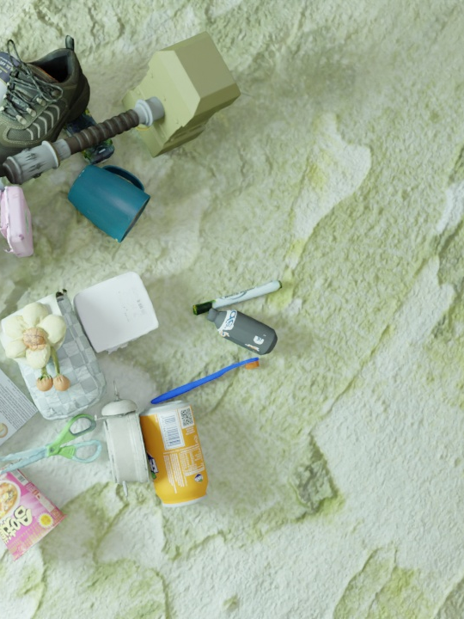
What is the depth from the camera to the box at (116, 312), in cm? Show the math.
Opposite edges: (82, 326), (149, 297)
Actual size across the line of sight ≈ 10.9 cm
Apparent size = √((149 − 82)² + (326 − 297)²) = 73 px
Focal length ≈ 790 px
Distance from the camera = focal length × actual size ÷ apparent size = 790 × 10.9 ÷ 73 = 118.0 cm
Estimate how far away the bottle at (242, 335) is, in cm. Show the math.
Opposite edges: (208, 312), (275, 345)
Actual size across the line of sight ≈ 11.4 cm
Apparent size = √((275 − 208)² + (345 − 312)²) = 75 px
Distance from the camera = focal length × actual size ÷ apparent size = 790 × 11.4 ÷ 75 = 120.1 cm
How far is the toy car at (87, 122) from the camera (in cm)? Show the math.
Opposite edges: (75, 119), (107, 159)
Actual size across the line of sight ≈ 7.8 cm
Apparent size = √((107 − 75)² + (159 − 119)²) = 51 px
Distance from the camera = focal length × actual size ÷ apparent size = 790 × 7.8 ÷ 51 = 120.8 cm
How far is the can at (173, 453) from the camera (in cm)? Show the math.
Opposite edges: (163, 403), (185, 504)
Actual size across the line of sight ≈ 15.1 cm
Apparent size = √((185 − 163)² + (504 − 403)²) = 103 px
Distance from the camera = focal length × actual size ÷ apparent size = 790 × 15.1 ÷ 103 = 115.8 cm
